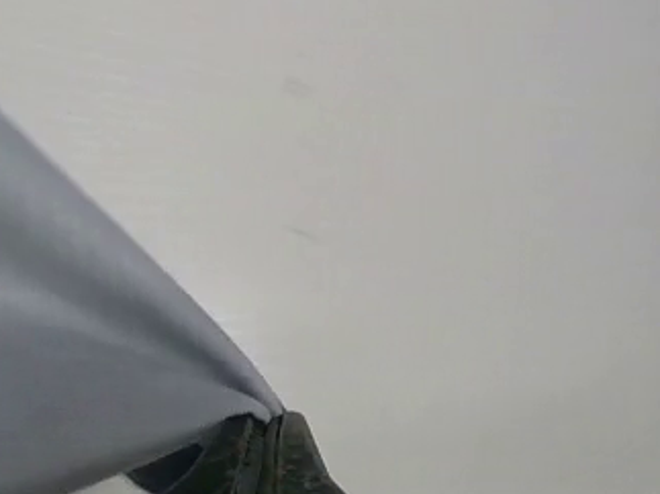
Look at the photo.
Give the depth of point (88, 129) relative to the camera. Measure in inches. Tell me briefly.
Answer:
Its depth is about 8.4 in.
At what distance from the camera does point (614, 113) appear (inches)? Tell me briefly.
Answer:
I'd estimate 14.0 in.
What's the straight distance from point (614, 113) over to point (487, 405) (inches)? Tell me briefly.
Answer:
Around 6.0 in, point to point.
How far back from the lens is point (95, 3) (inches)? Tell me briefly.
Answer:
8.8 in.
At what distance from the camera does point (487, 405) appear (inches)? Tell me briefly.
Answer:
Looks like 11.0 in.
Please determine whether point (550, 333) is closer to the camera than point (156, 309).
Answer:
No.
